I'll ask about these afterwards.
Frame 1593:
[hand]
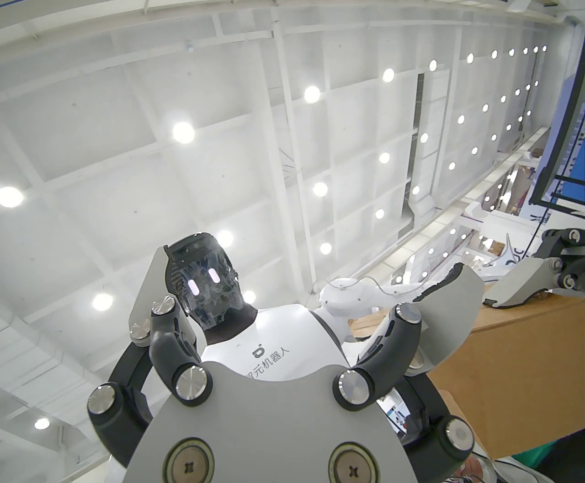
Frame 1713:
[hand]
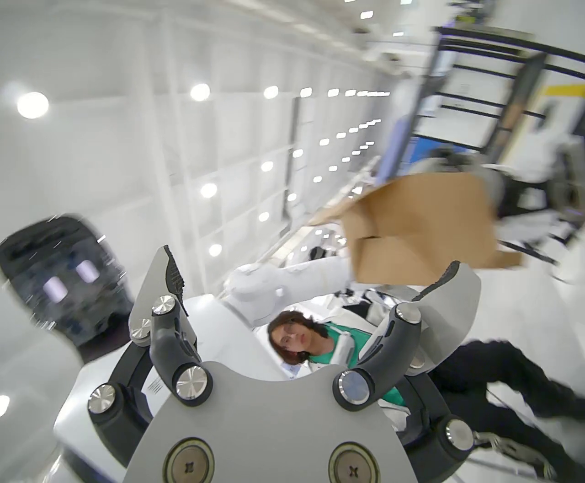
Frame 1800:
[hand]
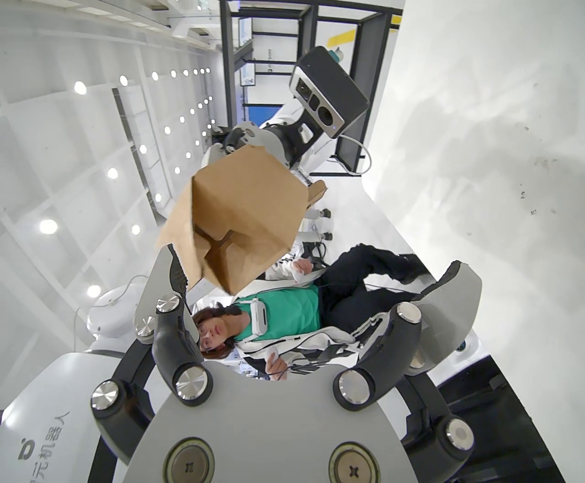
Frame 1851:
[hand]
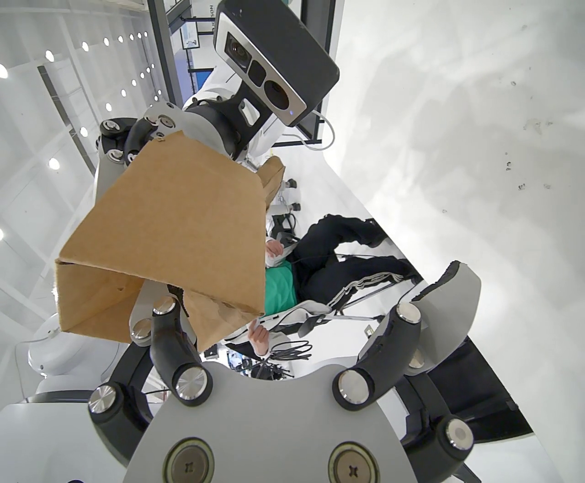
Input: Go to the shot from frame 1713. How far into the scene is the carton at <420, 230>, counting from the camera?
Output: 15.1 cm.
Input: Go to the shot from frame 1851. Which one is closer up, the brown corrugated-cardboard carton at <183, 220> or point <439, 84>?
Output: The brown corrugated-cardboard carton at <183, 220>.
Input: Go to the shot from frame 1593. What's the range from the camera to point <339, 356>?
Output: 36.2 cm.
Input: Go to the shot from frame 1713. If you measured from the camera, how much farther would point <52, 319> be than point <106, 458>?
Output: 10.6 cm.
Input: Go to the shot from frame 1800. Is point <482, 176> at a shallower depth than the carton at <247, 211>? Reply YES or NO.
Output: NO.
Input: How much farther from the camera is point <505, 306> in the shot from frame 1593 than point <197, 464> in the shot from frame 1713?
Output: 7.8 cm.
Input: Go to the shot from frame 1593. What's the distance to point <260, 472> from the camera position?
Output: 4.5 cm.
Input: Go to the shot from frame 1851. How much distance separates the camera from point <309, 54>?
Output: 10.9 cm.
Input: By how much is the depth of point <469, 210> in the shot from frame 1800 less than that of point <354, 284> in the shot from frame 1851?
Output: 65.8 cm.
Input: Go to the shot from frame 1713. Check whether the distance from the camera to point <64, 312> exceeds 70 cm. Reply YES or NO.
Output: NO.
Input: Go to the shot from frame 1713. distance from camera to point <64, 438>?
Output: 23.0 cm.
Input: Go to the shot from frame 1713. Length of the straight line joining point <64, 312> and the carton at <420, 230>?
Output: 48.1 cm.
